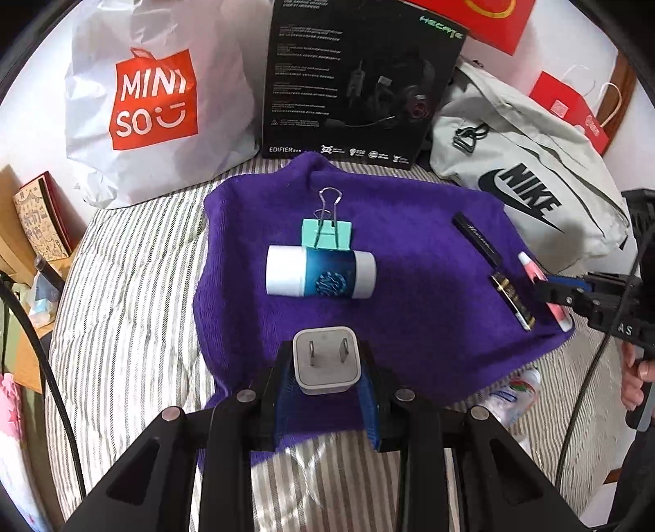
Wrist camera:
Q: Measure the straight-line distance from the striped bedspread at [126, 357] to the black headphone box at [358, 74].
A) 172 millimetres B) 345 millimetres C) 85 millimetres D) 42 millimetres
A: B
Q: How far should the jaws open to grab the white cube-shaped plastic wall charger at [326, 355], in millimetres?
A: 27 millimetres.
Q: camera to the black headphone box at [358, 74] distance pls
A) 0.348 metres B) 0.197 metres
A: B
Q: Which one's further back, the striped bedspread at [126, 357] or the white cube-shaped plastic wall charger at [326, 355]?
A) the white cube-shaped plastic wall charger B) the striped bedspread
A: B
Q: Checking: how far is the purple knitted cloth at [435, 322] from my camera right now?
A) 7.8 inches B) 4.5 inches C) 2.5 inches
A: A
